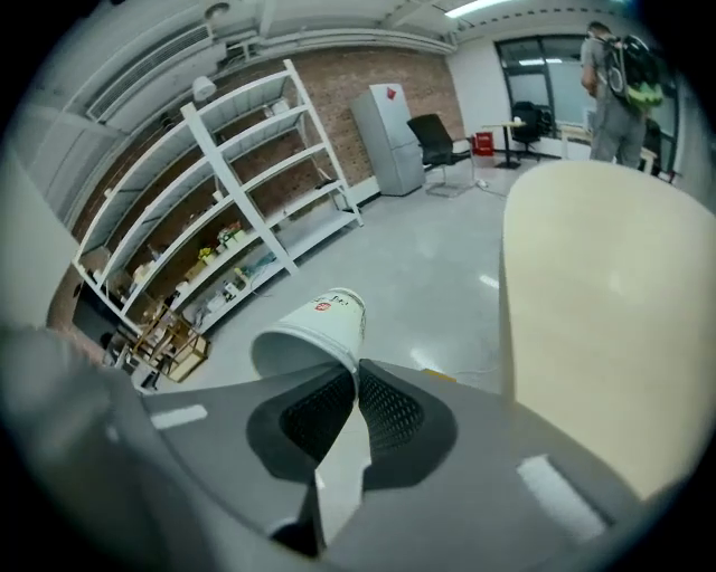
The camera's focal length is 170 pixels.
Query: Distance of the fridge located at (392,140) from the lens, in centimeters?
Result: 178.6 cm, roughly.
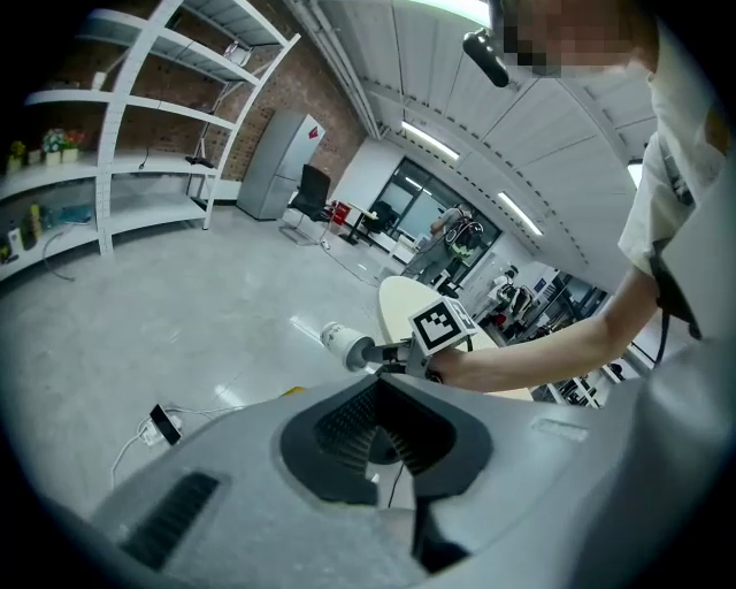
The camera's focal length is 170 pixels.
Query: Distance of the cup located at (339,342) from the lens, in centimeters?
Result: 31.3 cm, roughly.
